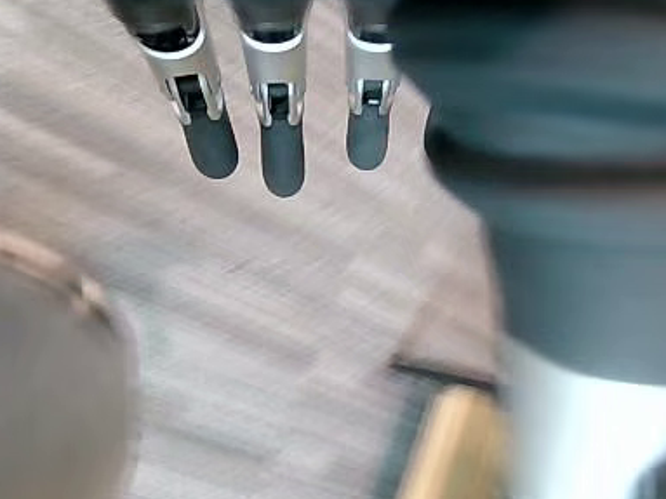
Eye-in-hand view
the spot at (630, 310) z-depth:
6 centimeters.
nearer the camera, the spot at (459, 411) or the spot at (418, 348):
The spot at (459, 411).
Euclidean the spot at (630, 310)–the spot at (360, 51):
10 centimeters.
